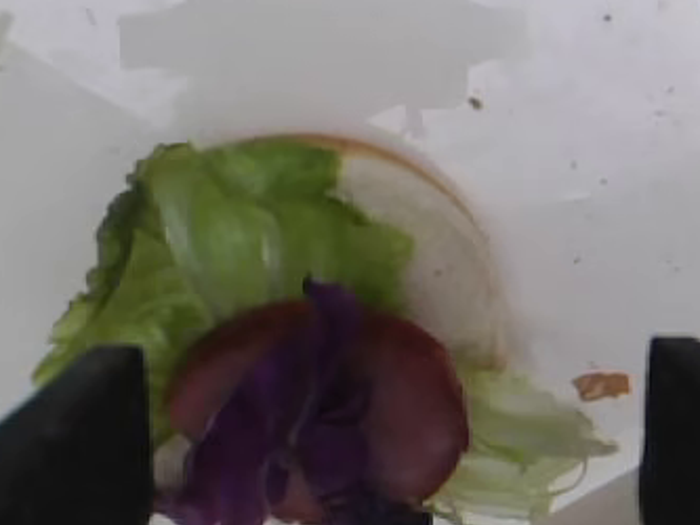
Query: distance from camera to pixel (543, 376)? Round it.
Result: 25 cm.
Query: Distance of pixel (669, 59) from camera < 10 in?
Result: yes
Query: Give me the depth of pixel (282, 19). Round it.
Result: Looks like 21 cm.
